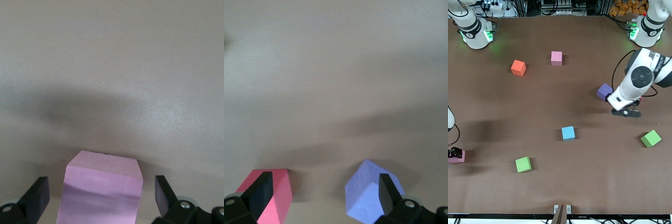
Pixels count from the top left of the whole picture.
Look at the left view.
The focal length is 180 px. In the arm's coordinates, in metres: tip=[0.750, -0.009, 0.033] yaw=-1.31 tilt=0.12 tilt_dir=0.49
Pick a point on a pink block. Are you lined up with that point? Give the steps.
Pink block: at (100, 192)
Spot straight below the gripper: (102, 178)
Offset right in the image: about 0.000 m
Offset up in the image: about -0.005 m
Image right, in the arm's axes = (cos(yaw), sin(yaw)) = (cos(-1.31), sin(-1.31)) = (0.258, -0.966)
Image up, in the arm's axes = (-sin(yaw), cos(yaw)) = (0.966, 0.258)
Move = offset right * image right + offset up * image up = 0.000 * (0.258, -0.966) + (-0.005) * (0.966, 0.258) = (-0.005, -0.001) m
Goal = tip + move = (0.750, -0.009) + (-0.005, -0.001) = (0.745, -0.010) m
Distance to move = sqrt((-0.005)^2 + (-0.001)^2) = 0.005 m
Lined up (within 0.02 m)? 0.005 < 0.02, so yes
